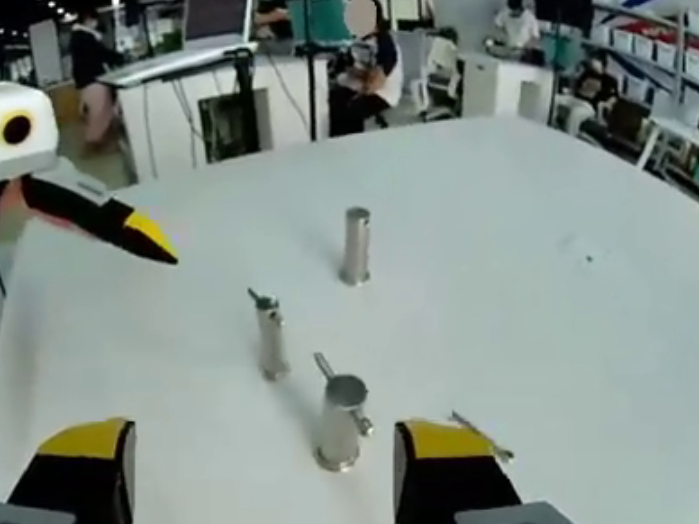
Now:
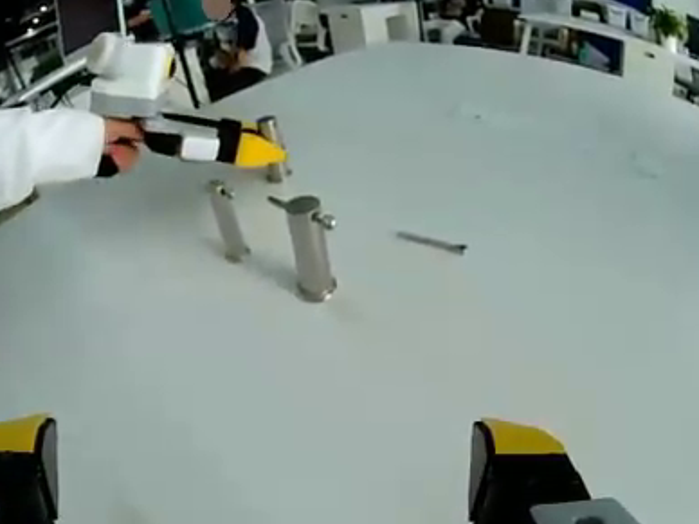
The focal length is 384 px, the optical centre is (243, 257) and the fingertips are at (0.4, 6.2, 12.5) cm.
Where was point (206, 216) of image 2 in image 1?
[253, 324]
